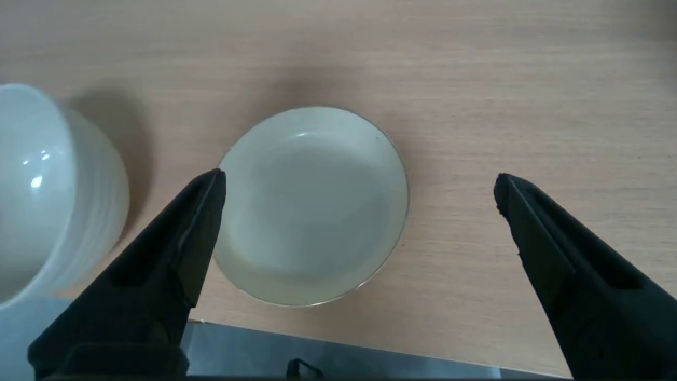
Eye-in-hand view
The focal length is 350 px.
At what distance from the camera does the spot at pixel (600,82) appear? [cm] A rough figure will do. 27
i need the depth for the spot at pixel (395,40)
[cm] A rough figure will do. 32
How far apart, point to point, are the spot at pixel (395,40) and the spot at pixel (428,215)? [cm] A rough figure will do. 17
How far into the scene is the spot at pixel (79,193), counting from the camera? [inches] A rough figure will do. 8
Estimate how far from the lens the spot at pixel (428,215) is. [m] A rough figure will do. 0.24
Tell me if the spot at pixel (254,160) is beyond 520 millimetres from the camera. Nope.
